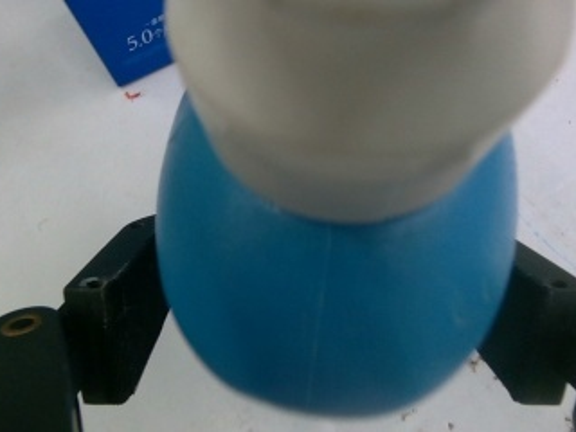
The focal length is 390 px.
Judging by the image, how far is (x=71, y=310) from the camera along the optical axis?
7.0 centimetres

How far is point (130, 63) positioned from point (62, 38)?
82mm

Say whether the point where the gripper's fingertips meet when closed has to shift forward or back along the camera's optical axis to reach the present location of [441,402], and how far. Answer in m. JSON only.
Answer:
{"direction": "forward", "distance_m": 0.075}

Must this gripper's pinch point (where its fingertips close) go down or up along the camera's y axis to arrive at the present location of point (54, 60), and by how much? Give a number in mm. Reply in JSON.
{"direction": "up", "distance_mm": 121}

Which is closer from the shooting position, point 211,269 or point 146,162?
point 211,269

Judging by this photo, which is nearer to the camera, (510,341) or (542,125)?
(510,341)

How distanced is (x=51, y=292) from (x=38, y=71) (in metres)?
0.167

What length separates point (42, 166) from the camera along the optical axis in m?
0.242

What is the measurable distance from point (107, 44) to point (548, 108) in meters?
0.273

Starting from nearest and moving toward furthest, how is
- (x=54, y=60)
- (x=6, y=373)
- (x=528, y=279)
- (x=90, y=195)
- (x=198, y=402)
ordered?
1. (x=6, y=373)
2. (x=528, y=279)
3. (x=198, y=402)
4. (x=90, y=195)
5. (x=54, y=60)

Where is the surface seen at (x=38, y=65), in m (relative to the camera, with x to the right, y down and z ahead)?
(-0.182, -0.110, 0.274)

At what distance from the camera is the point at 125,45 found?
9.38 inches

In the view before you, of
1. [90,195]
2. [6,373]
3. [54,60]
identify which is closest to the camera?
[6,373]

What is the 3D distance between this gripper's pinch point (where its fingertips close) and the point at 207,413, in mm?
124

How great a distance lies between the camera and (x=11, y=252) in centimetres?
22.1

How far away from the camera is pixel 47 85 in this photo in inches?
10.51

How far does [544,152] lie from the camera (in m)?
0.236

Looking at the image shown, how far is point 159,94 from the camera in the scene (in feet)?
0.855

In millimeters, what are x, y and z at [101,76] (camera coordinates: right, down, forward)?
(-132, -99, 268)

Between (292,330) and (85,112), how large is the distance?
0.250 m

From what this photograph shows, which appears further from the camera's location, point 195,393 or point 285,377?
point 195,393

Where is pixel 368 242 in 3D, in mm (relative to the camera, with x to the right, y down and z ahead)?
(13, 4, 67)

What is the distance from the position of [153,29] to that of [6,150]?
0.126 m

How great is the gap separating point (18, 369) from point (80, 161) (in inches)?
8.51

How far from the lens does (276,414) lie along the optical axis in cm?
18.6

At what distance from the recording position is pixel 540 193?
0.226m

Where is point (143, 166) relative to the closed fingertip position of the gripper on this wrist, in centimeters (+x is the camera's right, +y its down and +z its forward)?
(-9.3, -3.7, 12.7)
